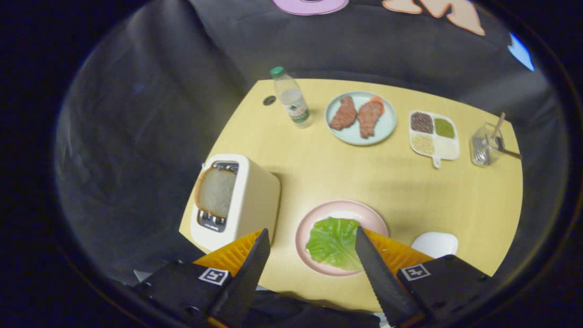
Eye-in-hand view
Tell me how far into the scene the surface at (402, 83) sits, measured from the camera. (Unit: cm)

52.1

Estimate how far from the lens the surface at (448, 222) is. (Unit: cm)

26.8

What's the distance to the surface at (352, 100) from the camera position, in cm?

49.5

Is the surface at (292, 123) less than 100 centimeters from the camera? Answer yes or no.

Yes.

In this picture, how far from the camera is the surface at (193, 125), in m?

0.738

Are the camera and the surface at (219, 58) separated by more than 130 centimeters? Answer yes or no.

No.

